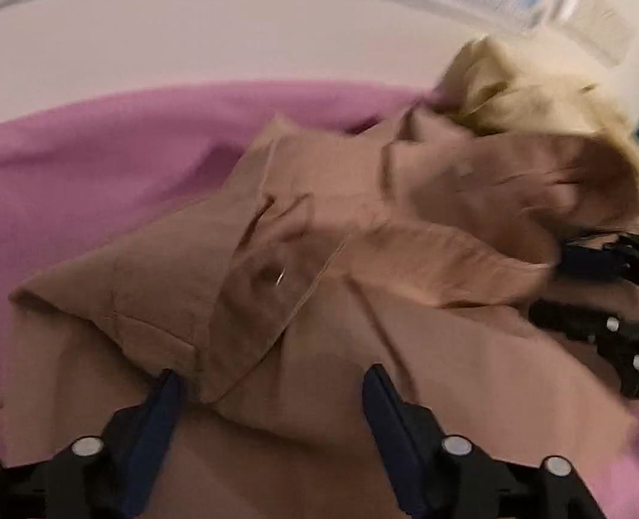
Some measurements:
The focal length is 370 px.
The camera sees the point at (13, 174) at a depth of 196 millimetres.
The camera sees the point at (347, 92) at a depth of 298 millimetres.
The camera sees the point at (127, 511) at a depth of 56 millimetres.
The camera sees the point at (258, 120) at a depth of 270 millimetres.
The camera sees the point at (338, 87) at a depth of 294 millimetres.
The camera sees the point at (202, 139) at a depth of 257 millimetres.
